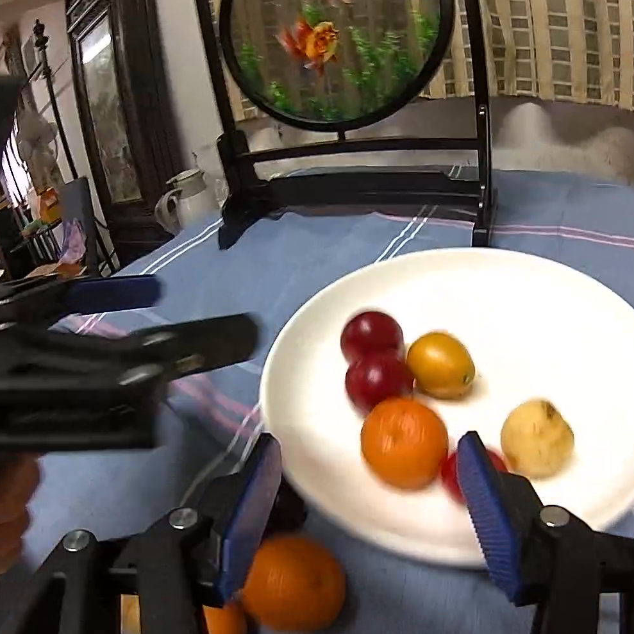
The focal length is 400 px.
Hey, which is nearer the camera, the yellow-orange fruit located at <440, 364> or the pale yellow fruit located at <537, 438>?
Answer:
Should be the pale yellow fruit.
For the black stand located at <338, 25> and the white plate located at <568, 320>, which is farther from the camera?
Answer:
My answer is the black stand.
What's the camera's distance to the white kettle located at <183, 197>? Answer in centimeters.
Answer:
About 93.5 centimeters from the camera.
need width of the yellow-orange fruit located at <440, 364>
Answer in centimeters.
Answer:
Around 3.5 centimeters across.
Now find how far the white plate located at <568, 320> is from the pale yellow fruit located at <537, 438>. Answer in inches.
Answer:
Approximately 5.2 inches.
